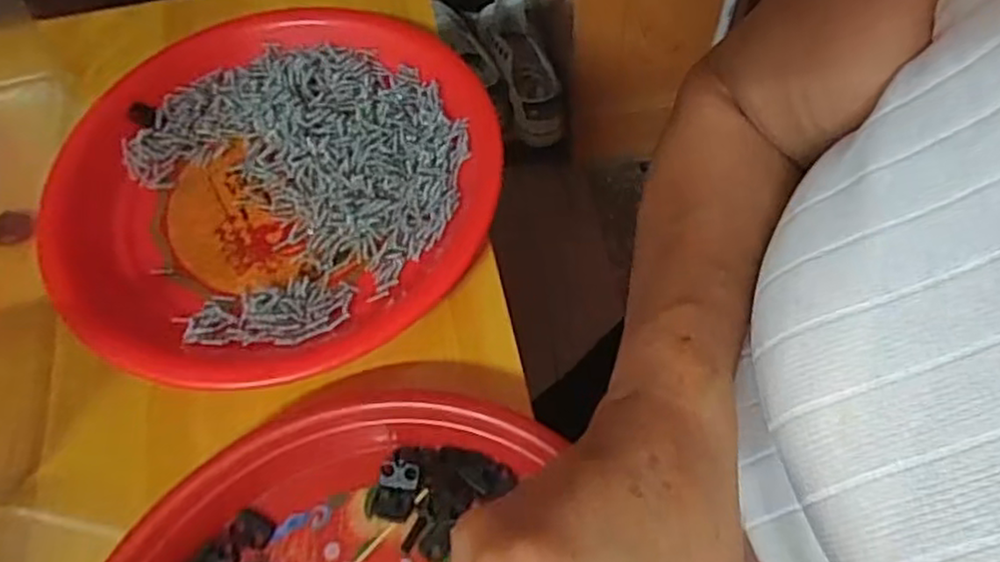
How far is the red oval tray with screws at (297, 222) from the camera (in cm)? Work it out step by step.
Opposite edges: (41, 195), (501, 193)
Real span ≈ 24.6 cm
Apparent span = √((501 - 41)² + (195 - 193)²) = 460 px
Focal length ≈ 700 px
Distance = focal length · real span / apparent span = 700 · 24.6 / 460 = 37.4 cm
